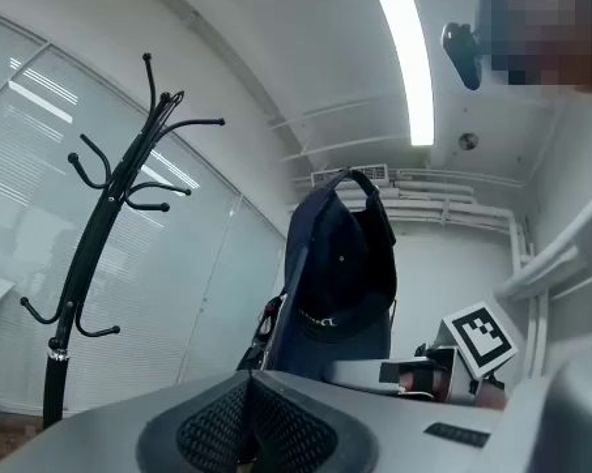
Does the spot at (285, 214) appear deeper in the image than the rack near (97, 254)? Answer yes or no. yes
Compute the depth of the cap near (346, 265) in camera coordinates. Give it in inches. Reply in plain English. The cap near (346, 265) appears at a camera distance of 9.1 inches.
Q: distance between the cap near (346, 265) and the rack near (97, 254)? Give it in inches. Reply in plain English. Straight-line distance, the cap near (346, 265) to the rack near (97, 254): 16.9 inches.
